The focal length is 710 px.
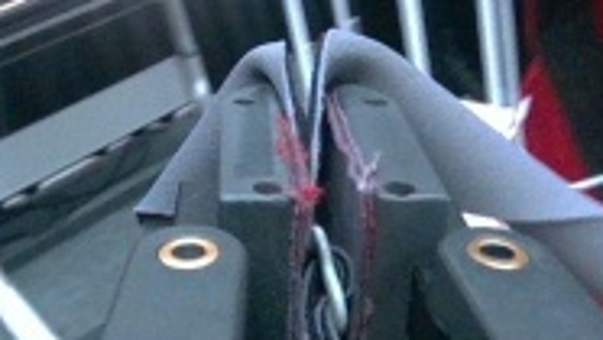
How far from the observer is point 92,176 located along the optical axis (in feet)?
7.689

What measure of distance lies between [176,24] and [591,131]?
5.591 feet

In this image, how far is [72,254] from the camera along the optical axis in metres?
1.957

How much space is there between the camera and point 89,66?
7.389 ft

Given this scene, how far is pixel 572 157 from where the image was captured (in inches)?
14.54

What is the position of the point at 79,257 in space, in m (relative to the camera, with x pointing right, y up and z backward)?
(-0.619, -0.242, -1.926)

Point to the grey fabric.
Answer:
[445, 134]

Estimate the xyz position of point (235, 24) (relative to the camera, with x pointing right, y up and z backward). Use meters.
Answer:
(-0.260, 0.562, -2.668)

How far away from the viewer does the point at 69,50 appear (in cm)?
219.1

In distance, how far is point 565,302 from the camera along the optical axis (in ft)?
0.225

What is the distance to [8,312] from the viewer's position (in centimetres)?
170.0

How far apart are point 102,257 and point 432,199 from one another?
1.921m

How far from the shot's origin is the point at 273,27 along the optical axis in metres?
2.799
